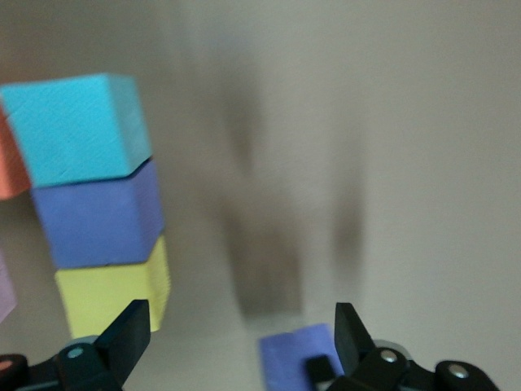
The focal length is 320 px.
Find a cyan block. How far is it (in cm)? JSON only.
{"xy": [78, 128], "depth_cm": 18.2}
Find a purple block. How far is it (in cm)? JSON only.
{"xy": [285, 376], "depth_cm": 24.6}
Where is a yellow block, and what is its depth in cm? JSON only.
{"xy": [96, 293], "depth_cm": 22.4}
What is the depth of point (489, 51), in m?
0.252
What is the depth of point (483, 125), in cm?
27.3
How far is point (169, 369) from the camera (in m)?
0.327
